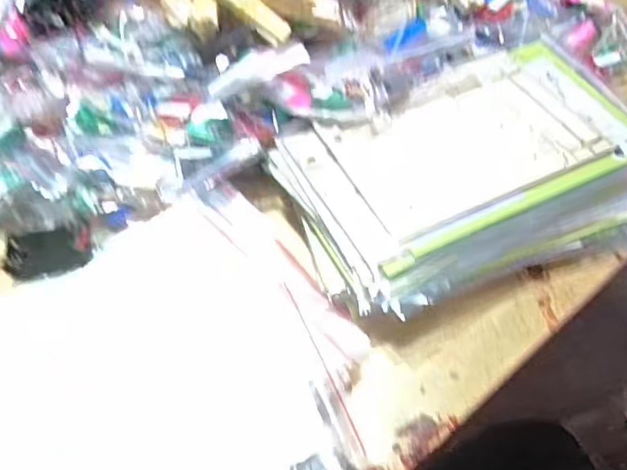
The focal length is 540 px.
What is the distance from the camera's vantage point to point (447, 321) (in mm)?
361

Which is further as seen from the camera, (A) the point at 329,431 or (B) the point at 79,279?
(B) the point at 79,279

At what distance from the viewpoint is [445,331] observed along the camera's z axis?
357 millimetres

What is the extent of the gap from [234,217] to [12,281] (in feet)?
0.527

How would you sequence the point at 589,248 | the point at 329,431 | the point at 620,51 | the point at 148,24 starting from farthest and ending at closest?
the point at 620,51, the point at 148,24, the point at 589,248, the point at 329,431

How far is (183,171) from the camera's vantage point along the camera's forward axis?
40.1cm

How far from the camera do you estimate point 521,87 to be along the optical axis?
0.415 meters

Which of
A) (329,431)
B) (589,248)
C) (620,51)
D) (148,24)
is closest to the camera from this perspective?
(329,431)

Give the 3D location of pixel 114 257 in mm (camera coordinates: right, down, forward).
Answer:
(-142, 16, 394)

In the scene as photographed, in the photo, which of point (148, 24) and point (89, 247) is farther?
point (148, 24)

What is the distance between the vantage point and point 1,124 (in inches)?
15.86

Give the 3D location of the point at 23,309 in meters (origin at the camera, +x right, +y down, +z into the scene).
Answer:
(-0.199, 0.051, 0.382)

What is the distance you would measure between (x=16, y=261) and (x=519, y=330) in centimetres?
34.9

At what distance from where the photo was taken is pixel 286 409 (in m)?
0.331

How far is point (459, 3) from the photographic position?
0.471 metres

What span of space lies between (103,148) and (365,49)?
21.1 cm

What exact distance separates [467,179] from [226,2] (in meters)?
0.231

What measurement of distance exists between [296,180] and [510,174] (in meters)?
0.147

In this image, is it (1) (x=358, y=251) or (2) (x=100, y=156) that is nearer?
(1) (x=358, y=251)

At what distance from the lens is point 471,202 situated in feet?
1.150

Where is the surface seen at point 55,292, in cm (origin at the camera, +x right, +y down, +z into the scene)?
(-17.9, 4.0, 38.6)

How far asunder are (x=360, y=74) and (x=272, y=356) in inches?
8.41

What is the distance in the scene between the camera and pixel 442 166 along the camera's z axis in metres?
0.374
